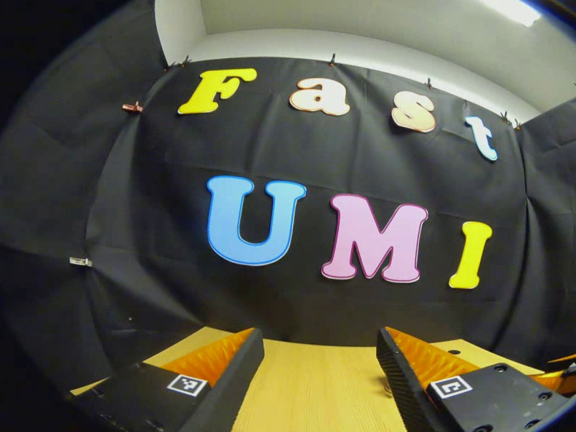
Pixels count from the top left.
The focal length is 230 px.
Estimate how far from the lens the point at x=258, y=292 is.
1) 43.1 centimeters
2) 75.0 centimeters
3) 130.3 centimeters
2) 75.0 centimeters
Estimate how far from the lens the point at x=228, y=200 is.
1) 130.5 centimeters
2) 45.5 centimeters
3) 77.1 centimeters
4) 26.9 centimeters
3) 77.1 centimeters
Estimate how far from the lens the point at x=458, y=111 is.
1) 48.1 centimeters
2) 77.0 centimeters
2) 77.0 centimeters
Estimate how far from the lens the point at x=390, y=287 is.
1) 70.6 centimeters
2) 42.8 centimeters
1) 70.6 centimeters
